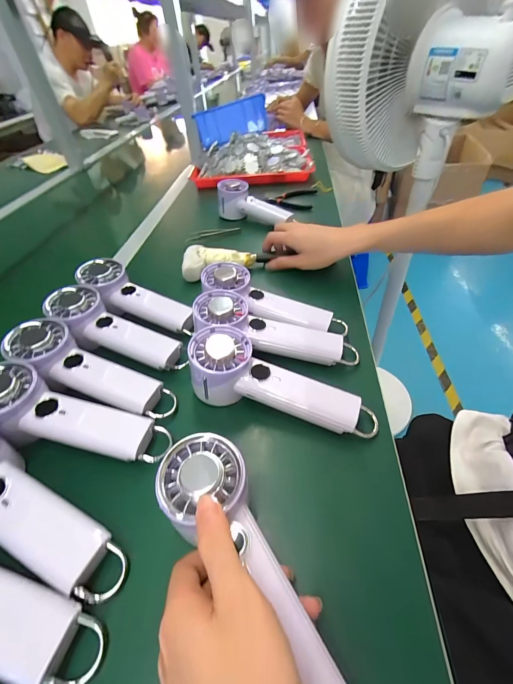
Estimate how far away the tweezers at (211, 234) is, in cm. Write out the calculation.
Edges: (188, 237), (241, 228)
Real size across the view ≈ 10.5 cm
Size in the image = √((241 − 188)² + (237 − 228)²) = 54 px
Focal length ≈ 310 px
Distance = focal length × real size ÷ size in the image = 310 × 10.5 ÷ 54 = 60.3 cm
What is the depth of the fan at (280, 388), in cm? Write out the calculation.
Edges: (191, 375), (376, 417)
Real size across the view ≈ 19.3 cm
Size in the image = √((376 − 191)² + (417 − 375)²) = 190 px
Distance = focal length × real size ÷ size in the image = 310 × 19.3 ÷ 190 = 31.5 cm
